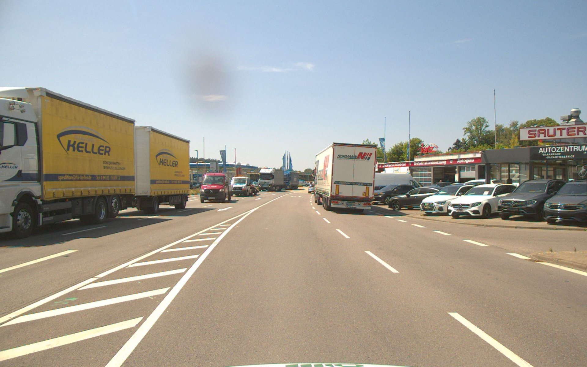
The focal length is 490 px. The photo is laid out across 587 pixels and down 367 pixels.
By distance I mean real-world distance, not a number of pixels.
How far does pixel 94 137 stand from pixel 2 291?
10.7 metres

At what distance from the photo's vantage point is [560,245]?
13.5m

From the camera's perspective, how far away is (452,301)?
6868mm

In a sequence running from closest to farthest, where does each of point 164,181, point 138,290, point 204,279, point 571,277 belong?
point 138,290 → point 204,279 → point 571,277 → point 164,181

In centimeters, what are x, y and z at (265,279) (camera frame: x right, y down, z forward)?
(-53, 156, 813)

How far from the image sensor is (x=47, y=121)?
14239mm

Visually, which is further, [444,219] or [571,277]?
[444,219]

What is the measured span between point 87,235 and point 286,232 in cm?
615

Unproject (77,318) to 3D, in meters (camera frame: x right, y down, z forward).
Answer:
(-2.54, 1.51, 5.68)

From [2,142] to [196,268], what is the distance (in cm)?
669

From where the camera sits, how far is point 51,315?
19.3ft

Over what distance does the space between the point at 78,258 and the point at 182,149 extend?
19.2m

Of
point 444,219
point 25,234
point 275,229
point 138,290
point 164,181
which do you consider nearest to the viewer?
point 138,290

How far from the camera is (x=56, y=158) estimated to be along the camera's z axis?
14.6m

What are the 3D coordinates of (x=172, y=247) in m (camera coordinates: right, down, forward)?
(-3.03, 1.54, 11.93)

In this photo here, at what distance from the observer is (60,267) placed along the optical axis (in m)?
9.13

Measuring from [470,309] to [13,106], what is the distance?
1225 centimetres

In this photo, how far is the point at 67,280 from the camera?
7977 mm

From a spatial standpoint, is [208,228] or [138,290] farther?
[208,228]

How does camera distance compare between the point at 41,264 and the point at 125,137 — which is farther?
the point at 125,137

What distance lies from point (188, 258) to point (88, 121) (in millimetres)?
8901

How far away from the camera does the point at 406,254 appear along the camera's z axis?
1174cm

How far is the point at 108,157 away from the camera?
60.9ft
